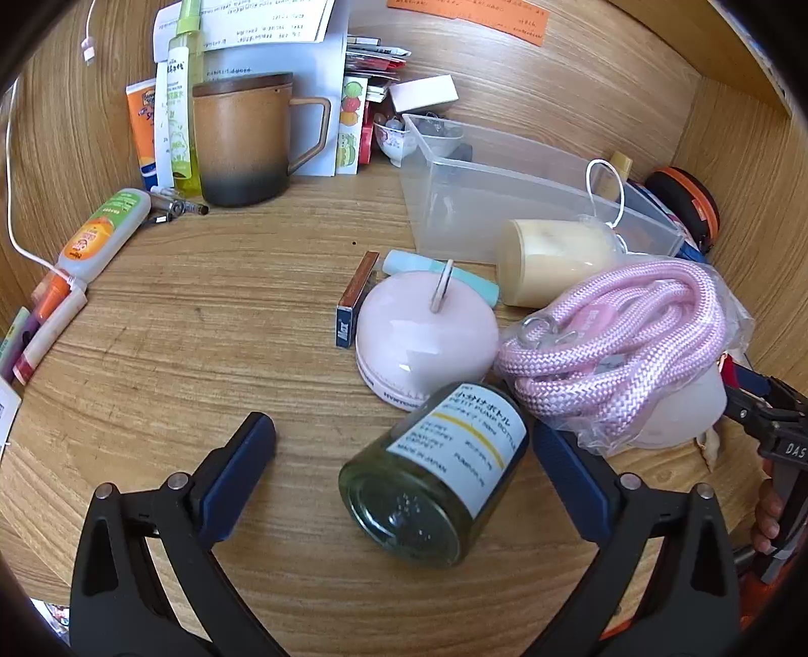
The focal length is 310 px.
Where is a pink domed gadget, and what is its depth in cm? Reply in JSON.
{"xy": [423, 327], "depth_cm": 11.5}
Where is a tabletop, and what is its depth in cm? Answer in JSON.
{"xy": [201, 354], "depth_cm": 13.2}
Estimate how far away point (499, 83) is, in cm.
30.9
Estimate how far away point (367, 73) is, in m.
0.227
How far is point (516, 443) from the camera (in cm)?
8.6
